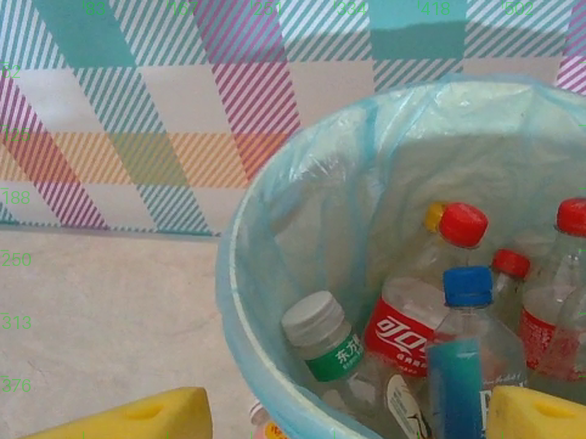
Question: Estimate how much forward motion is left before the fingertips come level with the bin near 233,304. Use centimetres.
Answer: 12.2 centimetres or so.

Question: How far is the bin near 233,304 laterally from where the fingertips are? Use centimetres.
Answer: For the bin near 233,304: 5.4 centimetres to the left.

